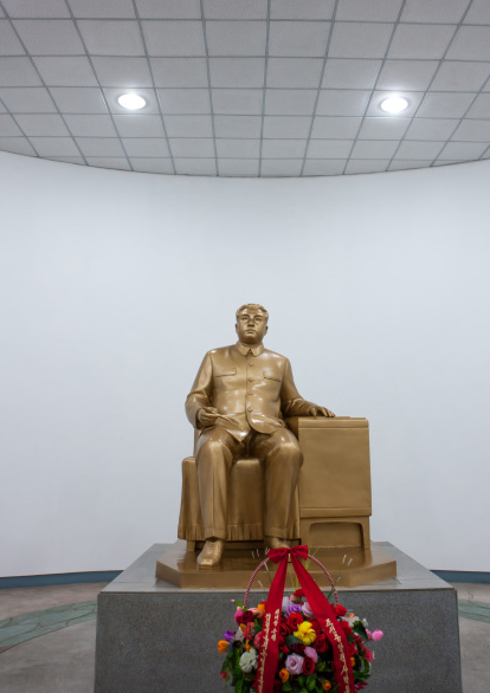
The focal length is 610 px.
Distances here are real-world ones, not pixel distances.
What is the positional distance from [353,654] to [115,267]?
17.1 ft

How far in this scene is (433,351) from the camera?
21.0ft

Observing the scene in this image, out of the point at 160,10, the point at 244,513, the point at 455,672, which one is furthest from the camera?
the point at 160,10

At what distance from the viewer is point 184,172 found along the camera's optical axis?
269 inches

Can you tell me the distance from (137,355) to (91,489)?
142 cm

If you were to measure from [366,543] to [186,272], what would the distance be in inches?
153

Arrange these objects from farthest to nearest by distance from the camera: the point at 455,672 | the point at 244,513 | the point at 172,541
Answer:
1. the point at 172,541
2. the point at 244,513
3. the point at 455,672

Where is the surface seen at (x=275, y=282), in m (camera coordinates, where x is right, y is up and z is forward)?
(0.33, 0.70, 6.67)

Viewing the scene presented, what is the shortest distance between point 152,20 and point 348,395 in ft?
12.9

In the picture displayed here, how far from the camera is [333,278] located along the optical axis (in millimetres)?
6649

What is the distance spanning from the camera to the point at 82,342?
6354mm

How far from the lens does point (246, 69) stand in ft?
16.9

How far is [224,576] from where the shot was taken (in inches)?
119

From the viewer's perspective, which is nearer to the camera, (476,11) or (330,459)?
(330,459)

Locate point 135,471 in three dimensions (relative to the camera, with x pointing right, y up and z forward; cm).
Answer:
(-111, -127, 626)

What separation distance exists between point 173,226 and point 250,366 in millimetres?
3183

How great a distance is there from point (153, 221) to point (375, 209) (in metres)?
2.46

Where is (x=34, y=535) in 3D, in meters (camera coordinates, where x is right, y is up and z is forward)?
(-2.03, -1.82, 5.97)

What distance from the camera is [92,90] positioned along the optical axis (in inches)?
214

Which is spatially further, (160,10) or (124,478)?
(124,478)

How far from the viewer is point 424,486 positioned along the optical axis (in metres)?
6.21

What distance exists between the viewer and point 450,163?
669cm

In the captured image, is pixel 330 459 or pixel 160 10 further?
pixel 160 10
